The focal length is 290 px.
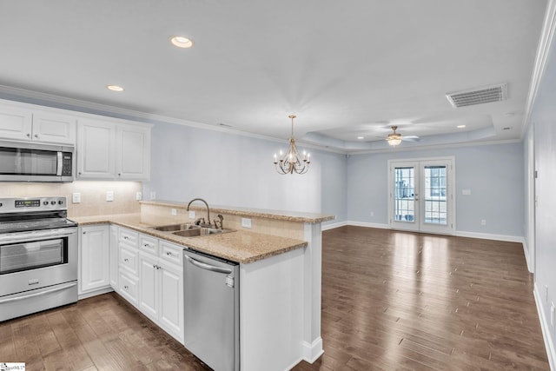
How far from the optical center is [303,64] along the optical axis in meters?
2.72

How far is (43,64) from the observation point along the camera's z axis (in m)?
2.71

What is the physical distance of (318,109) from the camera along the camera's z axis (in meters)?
4.27

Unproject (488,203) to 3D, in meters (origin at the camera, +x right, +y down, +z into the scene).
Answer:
(5.15, 0.45, 6.98)

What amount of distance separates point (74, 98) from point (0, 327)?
2674mm

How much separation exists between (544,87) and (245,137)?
4.70 metres

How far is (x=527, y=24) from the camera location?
204 centimetres

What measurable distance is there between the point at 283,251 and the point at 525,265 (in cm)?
499

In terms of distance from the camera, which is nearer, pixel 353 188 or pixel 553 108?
pixel 553 108

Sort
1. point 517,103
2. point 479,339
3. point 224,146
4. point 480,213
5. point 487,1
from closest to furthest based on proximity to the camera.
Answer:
point 487,1 → point 479,339 → point 517,103 → point 224,146 → point 480,213

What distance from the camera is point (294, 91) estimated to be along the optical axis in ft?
11.4

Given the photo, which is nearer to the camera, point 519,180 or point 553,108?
point 553,108

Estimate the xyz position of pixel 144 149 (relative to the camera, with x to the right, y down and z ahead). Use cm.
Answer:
(-192, -52, 411)

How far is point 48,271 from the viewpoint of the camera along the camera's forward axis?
304 centimetres

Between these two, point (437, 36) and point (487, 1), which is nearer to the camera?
point (487, 1)

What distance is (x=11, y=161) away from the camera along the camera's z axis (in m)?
3.07

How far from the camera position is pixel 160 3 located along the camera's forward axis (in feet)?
5.96

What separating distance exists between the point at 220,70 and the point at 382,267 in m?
3.82

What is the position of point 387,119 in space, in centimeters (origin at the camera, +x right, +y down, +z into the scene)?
(192, -116, 504)

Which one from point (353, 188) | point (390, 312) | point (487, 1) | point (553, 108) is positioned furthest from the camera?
point (353, 188)

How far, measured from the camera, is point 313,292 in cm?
225

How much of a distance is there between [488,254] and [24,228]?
722 centimetres

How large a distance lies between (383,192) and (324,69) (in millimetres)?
6568
